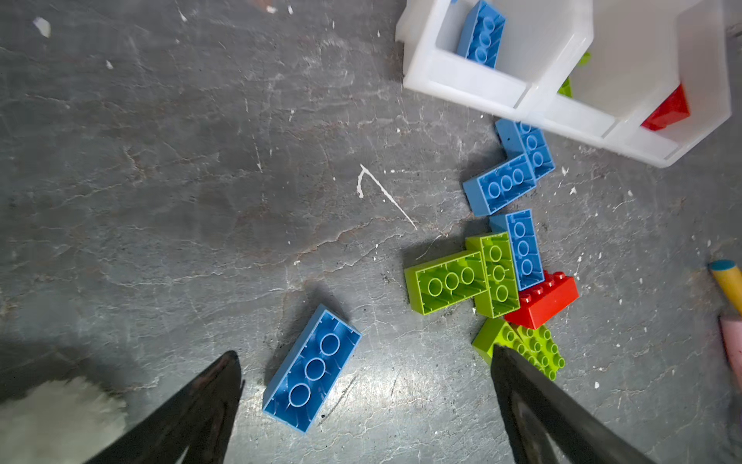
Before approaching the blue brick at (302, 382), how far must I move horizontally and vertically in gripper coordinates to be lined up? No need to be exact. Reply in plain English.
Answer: In the gripper frame, pointing the fingers straight at the blue brick at (302, 382) calls for a shift of 4 cm left and 7 cm down.
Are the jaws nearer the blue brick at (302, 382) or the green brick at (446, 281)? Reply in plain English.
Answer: I'd say the blue brick.
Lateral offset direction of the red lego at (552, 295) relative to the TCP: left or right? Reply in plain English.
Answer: Easy: right.
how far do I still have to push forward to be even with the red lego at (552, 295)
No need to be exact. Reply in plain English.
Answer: Looks like 11 cm.
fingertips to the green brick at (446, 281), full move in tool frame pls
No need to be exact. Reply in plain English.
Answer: Move 6 cm right, 5 cm down and 11 cm forward.
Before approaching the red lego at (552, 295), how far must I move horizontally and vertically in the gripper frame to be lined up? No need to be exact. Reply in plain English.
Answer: The in-plane displacement from the gripper axis to the red lego at (552, 295) amounts to 16 cm right and 7 cm down.
